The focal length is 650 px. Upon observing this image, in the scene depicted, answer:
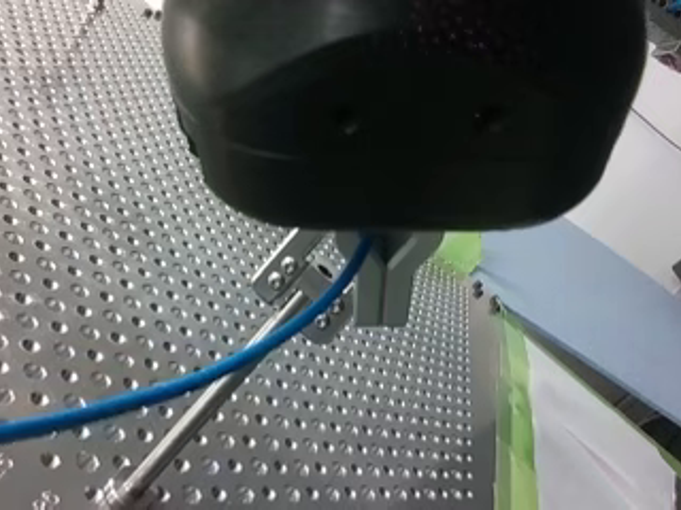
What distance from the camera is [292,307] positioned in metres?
0.205

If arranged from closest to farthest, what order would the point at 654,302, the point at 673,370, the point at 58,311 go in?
the point at 58,311, the point at 673,370, the point at 654,302

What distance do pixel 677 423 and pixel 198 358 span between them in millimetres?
760

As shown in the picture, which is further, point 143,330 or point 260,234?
point 260,234

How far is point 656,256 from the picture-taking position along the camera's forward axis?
56.33 inches

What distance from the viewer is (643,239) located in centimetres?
141.9

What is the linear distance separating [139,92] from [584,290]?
767 mm

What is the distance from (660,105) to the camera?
1.334m

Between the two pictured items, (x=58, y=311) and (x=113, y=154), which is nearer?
(x=58, y=311)

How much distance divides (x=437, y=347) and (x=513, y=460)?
0.389 ft

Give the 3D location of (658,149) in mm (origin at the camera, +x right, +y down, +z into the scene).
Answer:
(659, -218, 1359)

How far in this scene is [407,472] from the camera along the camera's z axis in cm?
38.3

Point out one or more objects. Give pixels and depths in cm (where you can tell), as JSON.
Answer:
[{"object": "cable", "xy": [141, 396]}, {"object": "post", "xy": [198, 417], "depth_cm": 22.3}]

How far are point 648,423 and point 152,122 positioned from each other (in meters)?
0.753

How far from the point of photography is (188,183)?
0.499 m

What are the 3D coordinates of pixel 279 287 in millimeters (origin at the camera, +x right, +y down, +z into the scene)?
(-19, 10, 203)

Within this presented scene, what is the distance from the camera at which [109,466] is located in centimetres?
24.7

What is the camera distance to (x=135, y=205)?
0.420 meters
